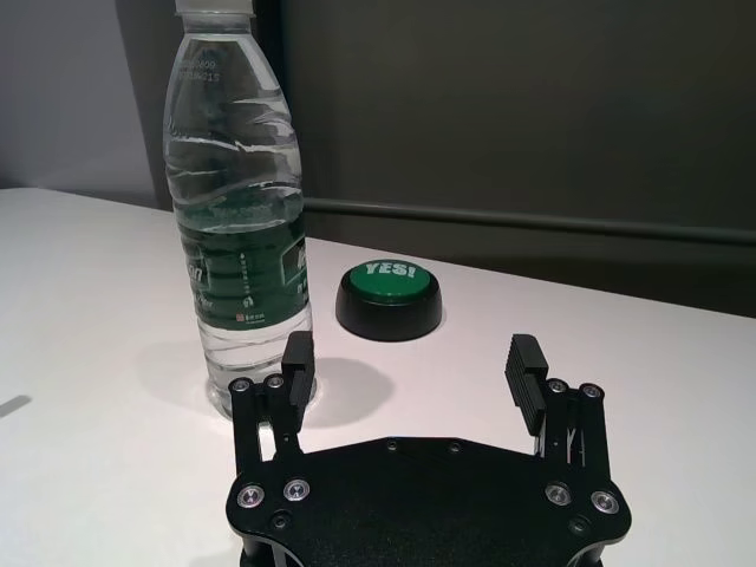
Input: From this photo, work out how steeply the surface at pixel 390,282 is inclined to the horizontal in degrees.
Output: 10
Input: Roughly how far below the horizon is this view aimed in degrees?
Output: 28
